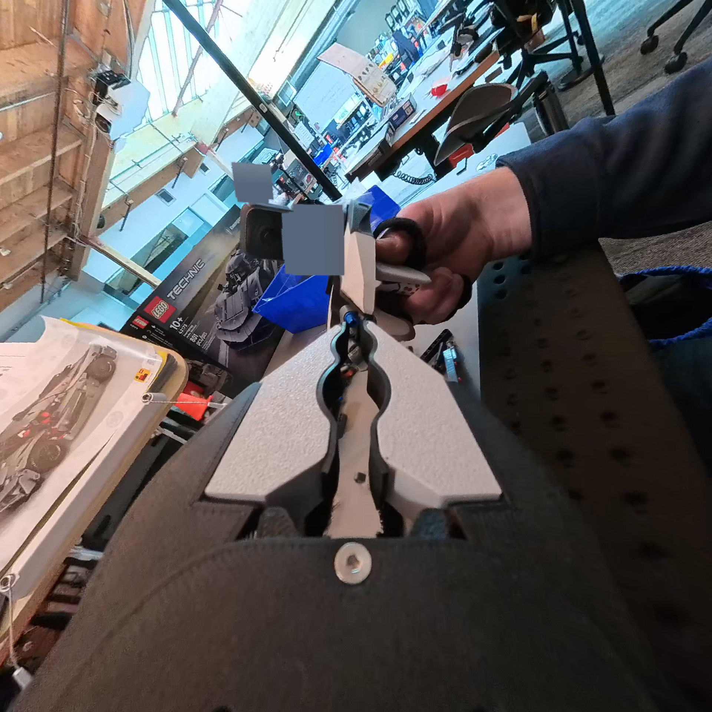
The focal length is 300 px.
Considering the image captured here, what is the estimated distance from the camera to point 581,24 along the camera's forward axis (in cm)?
113.3

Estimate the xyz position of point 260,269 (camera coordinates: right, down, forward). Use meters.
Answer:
(-0.237, -0.214, 0.742)

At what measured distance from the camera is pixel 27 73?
299.1 cm

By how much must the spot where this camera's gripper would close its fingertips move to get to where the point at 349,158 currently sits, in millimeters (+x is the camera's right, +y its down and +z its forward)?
(-91, -2746, 4034)

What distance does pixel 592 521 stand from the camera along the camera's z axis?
14.6 centimetres

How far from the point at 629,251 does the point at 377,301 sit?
4.201ft

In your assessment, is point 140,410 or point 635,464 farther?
point 140,410

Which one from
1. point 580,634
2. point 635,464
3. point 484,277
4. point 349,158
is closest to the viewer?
point 580,634

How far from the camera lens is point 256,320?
699 millimetres

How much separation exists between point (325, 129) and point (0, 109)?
3.84m

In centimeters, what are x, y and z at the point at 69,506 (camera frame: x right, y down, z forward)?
(-28.9, 15.1, 30.1)

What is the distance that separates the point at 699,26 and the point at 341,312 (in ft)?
8.45

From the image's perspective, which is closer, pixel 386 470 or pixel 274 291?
pixel 386 470

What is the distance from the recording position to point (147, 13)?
324.8cm

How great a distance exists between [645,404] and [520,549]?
0.537 ft

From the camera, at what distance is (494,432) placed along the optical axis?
7.8cm

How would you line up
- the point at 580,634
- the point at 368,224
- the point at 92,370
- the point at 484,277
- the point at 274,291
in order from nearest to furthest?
the point at 580,634, the point at 368,224, the point at 484,277, the point at 92,370, the point at 274,291

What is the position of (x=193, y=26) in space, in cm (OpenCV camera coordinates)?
(-63.5, -128.7, 116.8)

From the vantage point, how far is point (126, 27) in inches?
130.43

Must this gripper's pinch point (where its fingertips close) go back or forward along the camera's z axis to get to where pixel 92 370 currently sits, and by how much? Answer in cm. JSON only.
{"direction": "forward", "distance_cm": 23.4}

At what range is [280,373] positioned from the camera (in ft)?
0.33

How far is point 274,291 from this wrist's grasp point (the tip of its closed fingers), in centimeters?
56.9

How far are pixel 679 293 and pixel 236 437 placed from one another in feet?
2.73

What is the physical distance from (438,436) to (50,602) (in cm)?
354.0

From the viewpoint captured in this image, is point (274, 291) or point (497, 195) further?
point (274, 291)

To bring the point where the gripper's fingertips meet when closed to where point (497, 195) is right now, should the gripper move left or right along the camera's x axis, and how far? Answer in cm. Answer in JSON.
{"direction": "right", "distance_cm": 11.2}

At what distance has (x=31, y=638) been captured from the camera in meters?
1.38
